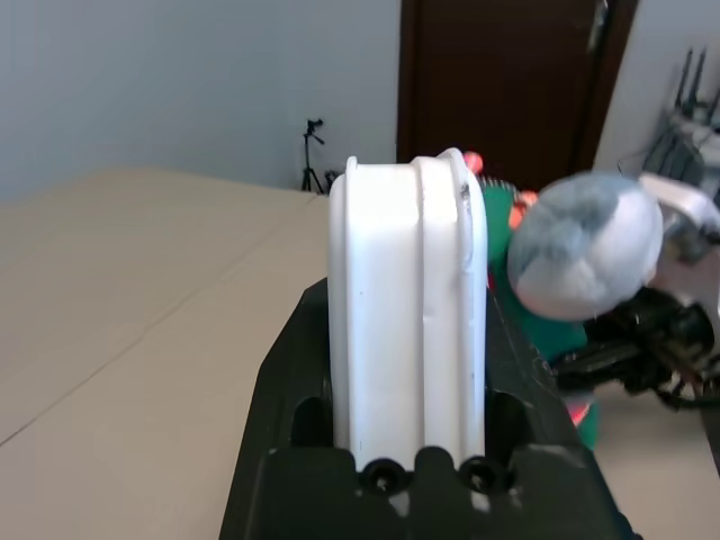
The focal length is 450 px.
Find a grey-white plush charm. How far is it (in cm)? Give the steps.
Pixel: (586, 244)
Endpoints: (585, 173), (585, 320)
Span in the image = 320 - 173 = 147 px
Real span ≈ 6.8 cm
Depth = focal length · real span / span in the image = 450 · 6.8 / 147 = 20.8 cm
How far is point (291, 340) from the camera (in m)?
0.092
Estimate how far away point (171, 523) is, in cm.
32.1
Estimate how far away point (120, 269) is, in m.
0.614
